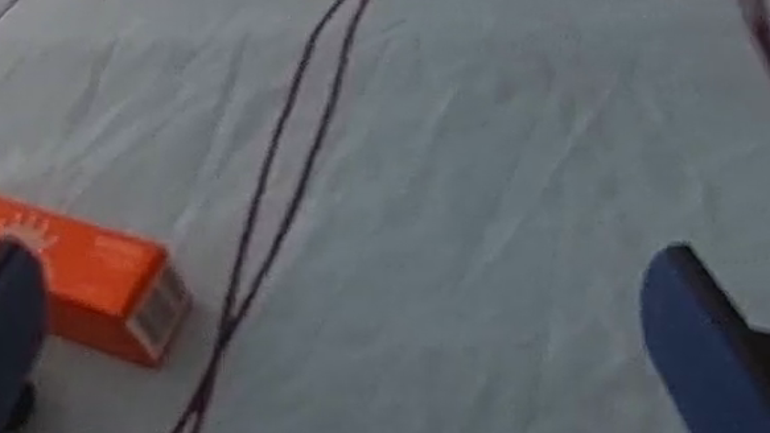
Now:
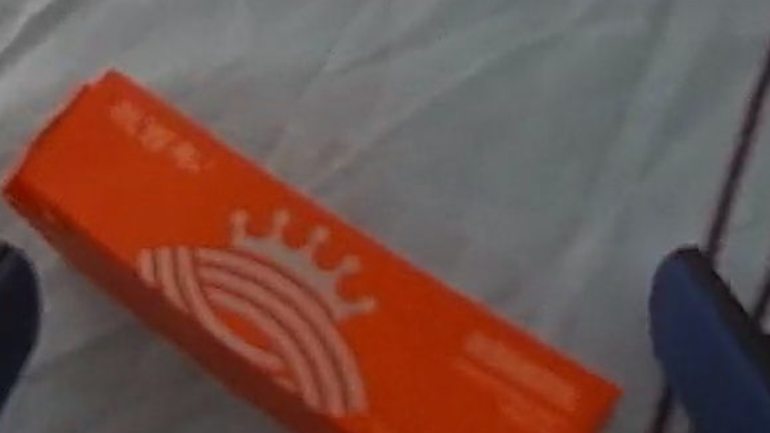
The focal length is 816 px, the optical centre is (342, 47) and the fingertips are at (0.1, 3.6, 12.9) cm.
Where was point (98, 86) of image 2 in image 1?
out of view
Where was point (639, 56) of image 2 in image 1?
[213, 116]
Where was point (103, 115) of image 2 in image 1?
out of view
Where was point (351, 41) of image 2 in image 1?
[68, 152]
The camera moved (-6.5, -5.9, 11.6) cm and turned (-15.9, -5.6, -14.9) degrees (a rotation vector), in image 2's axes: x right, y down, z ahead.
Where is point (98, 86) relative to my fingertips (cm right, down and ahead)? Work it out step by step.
In image 1: out of view, so can't triangulate
Depth ~ 12.5 cm
Right of the camera ~ -3.9 cm
Down from the camera ~ 0.6 cm
Offset = (right, down, depth) - fingertips = (-3.9, 0.6, 12.5) - (0.1, 3.6, 12.9) = (-4.0, -3.0, -0.4) cm
Between the fingers? no
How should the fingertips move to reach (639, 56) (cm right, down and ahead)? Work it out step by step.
In image 1: (213, 116)
Lens distortion: small
Without the rotation = (213, 116) rotated by (15.9, 5.6, 14.9) degrees = (308, -135)
Disparity in x = 308 - 639 = -331 px
Pixels from centre = 308 - 342 = -34 px
Depth = (focal length * move right - pixels from centre * move ahead) / disparity = (816 * (-6.5) - (-34) * 11.6) / (-331) = (-5304 - (-394.4)) / (-331) = -4909.6 / (-331) = 14.8 cm
Right of the camera ~ 5.7 cm
Down from the camera ~ 0.2 cm
Offset = (right, down, depth) - fingertips = (5.7, 0.2, 14.8) - (0.1, 3.6, 12.9) = (5.6, -3.4, 1.9) cm
Between the fingers? no
